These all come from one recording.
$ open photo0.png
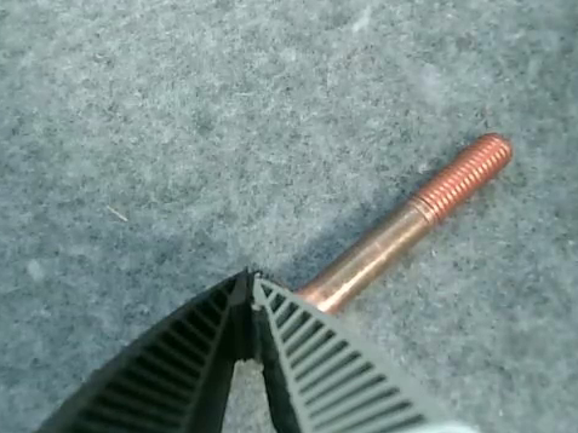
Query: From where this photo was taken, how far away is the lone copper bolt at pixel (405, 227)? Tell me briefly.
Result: Approximately 133 mm.
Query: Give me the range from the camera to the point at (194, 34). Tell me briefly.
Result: 142 mm.
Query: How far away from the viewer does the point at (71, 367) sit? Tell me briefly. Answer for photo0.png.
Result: 134 mm, roughly.
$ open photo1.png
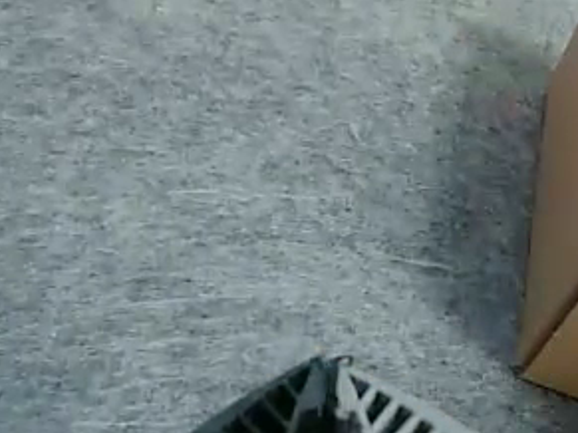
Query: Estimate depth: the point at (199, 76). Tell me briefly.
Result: 305 mm from the camera.
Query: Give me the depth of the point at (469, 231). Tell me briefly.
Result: Around 284 mm.
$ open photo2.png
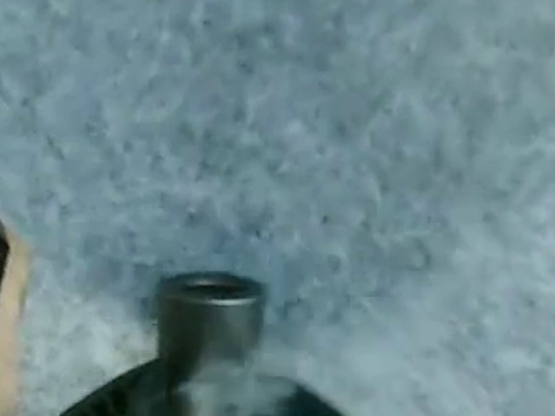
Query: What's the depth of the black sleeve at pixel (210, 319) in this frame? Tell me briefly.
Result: Estimated at 106 mm.
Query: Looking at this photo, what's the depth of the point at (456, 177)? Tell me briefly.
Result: Maybe 123 mm.
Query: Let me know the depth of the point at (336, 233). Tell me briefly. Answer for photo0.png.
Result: Roughly 138 mm from the viewpoint.
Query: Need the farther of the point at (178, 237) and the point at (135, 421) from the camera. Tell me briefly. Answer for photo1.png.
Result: Looks like the point at (178, 237).
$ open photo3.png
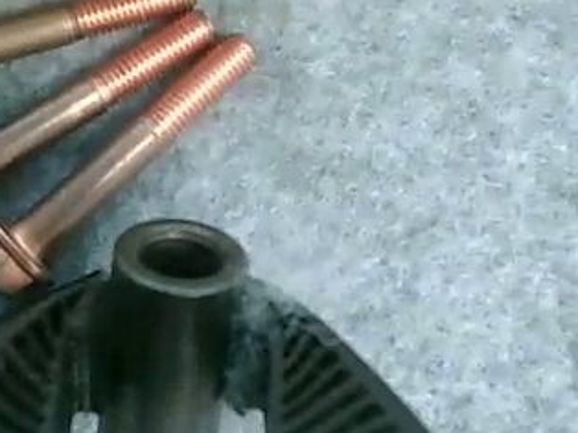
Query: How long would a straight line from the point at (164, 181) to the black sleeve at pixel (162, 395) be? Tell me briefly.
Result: Roughly 75 mm.
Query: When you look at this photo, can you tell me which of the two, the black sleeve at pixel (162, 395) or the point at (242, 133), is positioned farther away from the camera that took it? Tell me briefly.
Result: That's the point at (242, 133).
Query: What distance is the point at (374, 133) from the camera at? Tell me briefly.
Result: Approximately 187 mm.
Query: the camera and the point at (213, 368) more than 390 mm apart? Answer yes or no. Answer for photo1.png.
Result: No
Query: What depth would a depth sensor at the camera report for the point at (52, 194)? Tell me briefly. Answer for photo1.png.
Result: The point at (52, 194) sits about 255 mm away.
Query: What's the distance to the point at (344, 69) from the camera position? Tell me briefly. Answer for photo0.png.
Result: Around 142 mm.
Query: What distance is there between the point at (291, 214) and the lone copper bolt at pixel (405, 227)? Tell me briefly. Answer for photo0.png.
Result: The distance is about 28 mm.
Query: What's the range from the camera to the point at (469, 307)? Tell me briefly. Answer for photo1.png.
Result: 261 mm from the camera.
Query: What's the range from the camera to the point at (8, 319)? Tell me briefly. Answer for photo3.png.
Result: 168 mm or so.
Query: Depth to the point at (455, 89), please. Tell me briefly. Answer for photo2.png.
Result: Its depth is about 121 mm.
